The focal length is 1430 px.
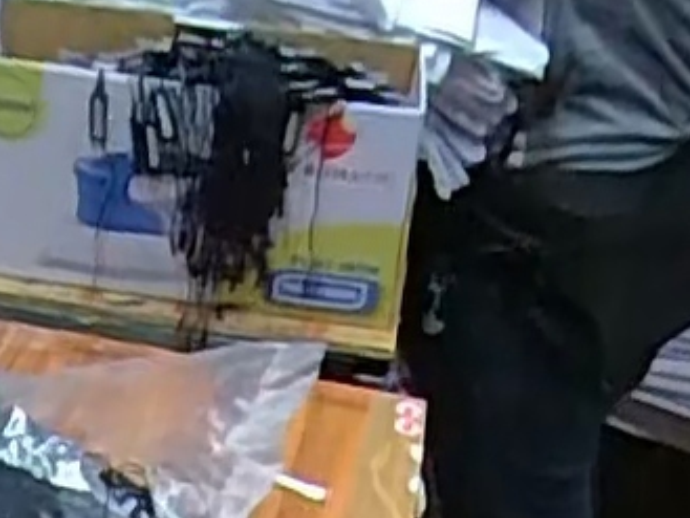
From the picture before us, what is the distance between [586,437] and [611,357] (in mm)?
71

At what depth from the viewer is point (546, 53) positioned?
1.045 m

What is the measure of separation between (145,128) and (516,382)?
51.0cm

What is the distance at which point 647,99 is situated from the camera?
112.2cm

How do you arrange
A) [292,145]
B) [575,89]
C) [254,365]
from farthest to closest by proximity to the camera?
1. [575,89]
2. [292,145]
3. [254,365]

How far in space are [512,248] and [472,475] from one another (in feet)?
0.687

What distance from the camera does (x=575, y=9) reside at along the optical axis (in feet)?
3.393

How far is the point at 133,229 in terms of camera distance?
0.820 metres

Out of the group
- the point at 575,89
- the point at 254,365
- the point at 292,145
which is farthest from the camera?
the point at 575,89

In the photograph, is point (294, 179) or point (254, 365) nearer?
point (254, 365)

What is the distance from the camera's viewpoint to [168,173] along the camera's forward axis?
0.801 meters

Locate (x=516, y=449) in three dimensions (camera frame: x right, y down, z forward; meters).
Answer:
(0.144, 0.161, 1.215)

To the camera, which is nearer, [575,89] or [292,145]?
[292,145]

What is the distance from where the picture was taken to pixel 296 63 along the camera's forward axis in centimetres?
79.6

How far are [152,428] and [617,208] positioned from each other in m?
0.554

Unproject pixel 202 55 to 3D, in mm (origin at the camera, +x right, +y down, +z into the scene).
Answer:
(-79, -112, 789)

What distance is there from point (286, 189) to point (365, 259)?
0.062 m

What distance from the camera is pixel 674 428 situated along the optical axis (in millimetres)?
1860

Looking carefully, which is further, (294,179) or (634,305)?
(634,305)

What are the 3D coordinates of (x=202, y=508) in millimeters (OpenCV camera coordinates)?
(-67, 118, 670)

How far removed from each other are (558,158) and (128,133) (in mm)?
422

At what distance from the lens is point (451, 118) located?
1042 mm

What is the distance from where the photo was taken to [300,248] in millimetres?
819
